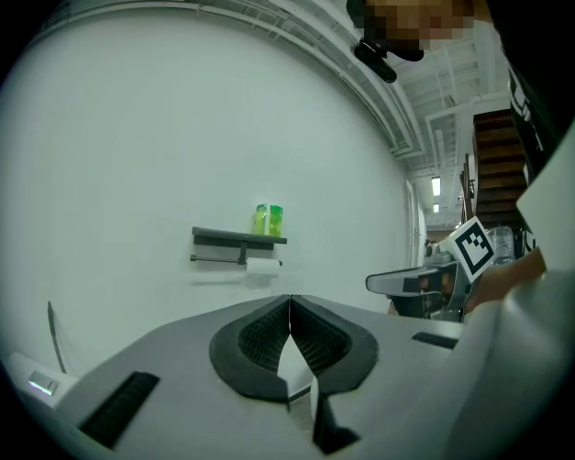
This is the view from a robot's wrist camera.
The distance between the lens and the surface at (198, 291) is 38.2 centimeters.
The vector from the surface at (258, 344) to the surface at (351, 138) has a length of 129.5 centimeters.
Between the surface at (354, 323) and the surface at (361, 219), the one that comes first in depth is the surface at (354, 323).
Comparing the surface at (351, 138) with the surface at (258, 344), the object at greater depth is the surface at (351, 138).
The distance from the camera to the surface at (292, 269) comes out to 58.5 centimeters.
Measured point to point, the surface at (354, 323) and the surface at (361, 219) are 101.6 centimeters apart.
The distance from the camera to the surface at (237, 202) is 46.1 centimeters.
